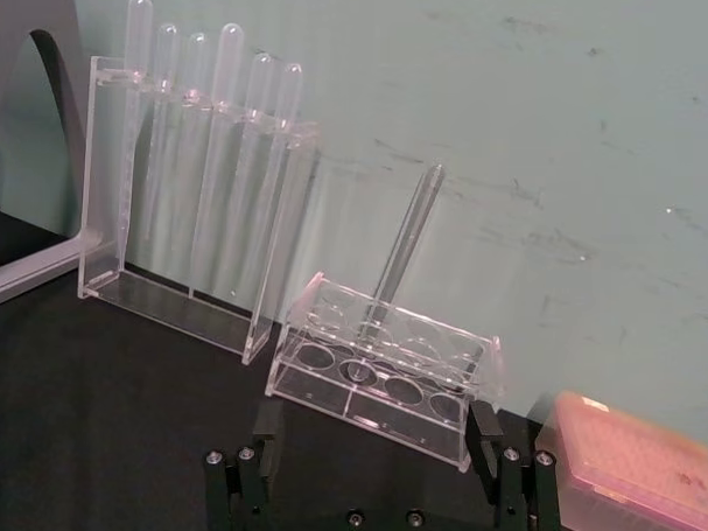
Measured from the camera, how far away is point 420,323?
37.5 cm

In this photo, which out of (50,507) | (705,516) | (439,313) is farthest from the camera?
(439,313)

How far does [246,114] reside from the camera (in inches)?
12.18

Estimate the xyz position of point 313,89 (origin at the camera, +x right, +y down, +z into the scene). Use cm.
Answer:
(-3.1, -13.3, 34.6)

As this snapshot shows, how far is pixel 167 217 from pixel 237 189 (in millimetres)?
78

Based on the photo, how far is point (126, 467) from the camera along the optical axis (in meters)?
0.250

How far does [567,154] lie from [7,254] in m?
0.460

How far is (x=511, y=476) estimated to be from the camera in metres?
0.130

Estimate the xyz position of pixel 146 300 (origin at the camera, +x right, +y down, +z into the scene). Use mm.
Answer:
(-174, 29, 384)

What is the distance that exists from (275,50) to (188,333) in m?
0.228

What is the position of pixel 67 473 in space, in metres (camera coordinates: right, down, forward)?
(-0.150, 0.109, 0.237)

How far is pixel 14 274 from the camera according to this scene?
1.144 ft

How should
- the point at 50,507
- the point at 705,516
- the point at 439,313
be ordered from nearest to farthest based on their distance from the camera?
the point at 50,507 < the point at 705,516 < the point at 439,313

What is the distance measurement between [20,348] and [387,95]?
30.7 cm

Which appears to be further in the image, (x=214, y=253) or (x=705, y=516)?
(x=214, y=253)

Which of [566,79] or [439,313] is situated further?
[439,313]

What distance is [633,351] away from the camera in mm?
355

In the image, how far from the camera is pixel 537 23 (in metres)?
0.296

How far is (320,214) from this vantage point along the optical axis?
1.243 feet

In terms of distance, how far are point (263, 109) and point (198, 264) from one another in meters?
0.173

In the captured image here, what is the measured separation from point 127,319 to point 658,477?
1.293 feet

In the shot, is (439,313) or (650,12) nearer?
(650,12)

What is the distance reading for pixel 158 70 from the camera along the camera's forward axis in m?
0.315
